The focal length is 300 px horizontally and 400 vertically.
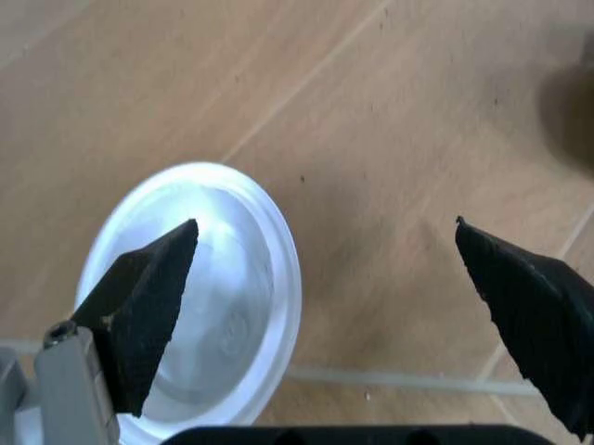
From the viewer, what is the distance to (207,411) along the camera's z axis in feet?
0.402

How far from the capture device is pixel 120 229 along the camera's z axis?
0.136 meters

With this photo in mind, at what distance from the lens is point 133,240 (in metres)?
0.138

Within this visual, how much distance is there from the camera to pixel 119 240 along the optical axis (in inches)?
5.35

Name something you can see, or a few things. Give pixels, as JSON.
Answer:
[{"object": "light brown herringbone wood-look floor", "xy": [390, 139]}, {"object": "white round plastic disc", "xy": [200, 298]}]
